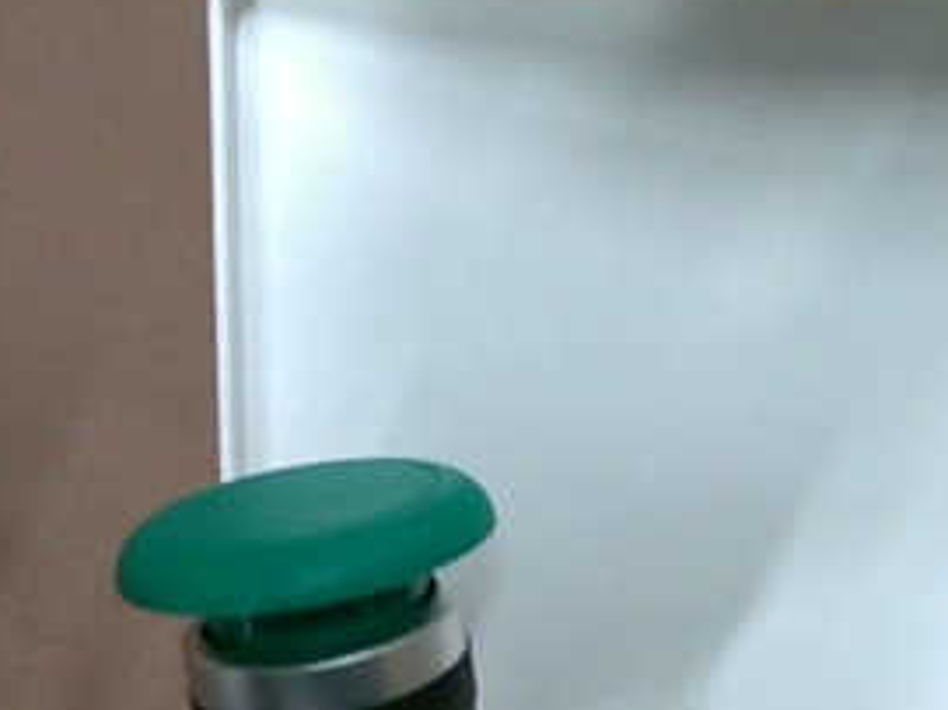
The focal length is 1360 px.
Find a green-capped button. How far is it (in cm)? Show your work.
Position in the image: (313, 536)
Endpoints: (121, 565), (492, 512)
Span in the image = √((492 - 121)² + (565 - 512)²) = 375 px
Physical span ≈ 3.9 cm
Depth = focal length × physical span / span in the image = 1360 × 3.9 / 375 = 14.1 cm
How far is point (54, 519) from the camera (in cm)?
28.2
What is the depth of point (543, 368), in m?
0.192
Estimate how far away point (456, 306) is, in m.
0.188
